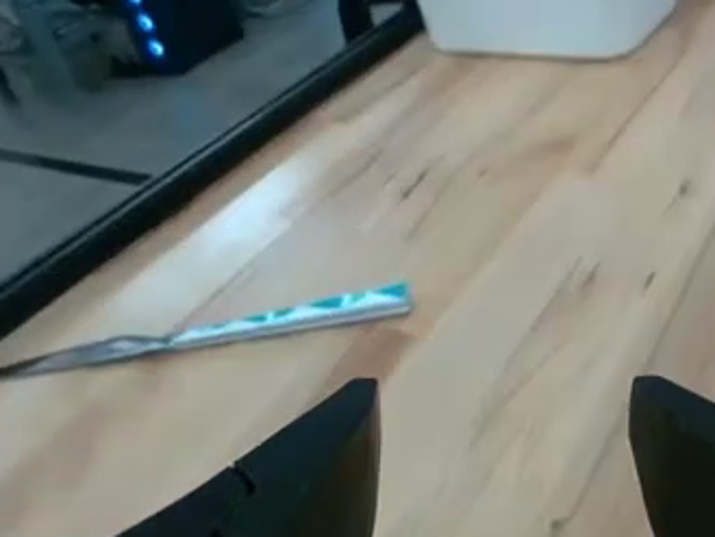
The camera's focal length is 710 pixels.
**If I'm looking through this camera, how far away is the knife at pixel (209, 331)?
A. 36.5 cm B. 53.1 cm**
A. 36.5 cm

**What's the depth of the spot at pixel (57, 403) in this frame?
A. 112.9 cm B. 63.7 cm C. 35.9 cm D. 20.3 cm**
C. 35.9 cm

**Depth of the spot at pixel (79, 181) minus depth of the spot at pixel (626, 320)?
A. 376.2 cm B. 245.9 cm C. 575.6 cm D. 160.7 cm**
B. 245.9 cm

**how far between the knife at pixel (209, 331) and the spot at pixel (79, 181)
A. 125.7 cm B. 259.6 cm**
B. 259.6 cm

